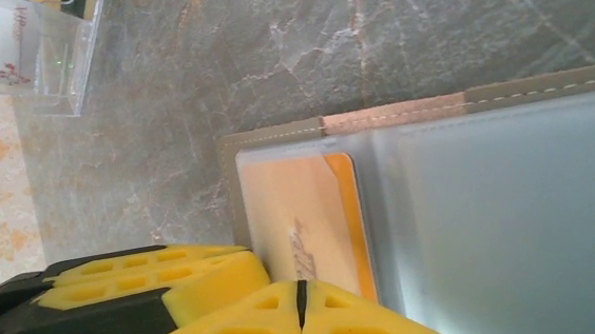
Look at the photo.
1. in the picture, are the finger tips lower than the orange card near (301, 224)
Yes
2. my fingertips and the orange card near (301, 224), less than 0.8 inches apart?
No
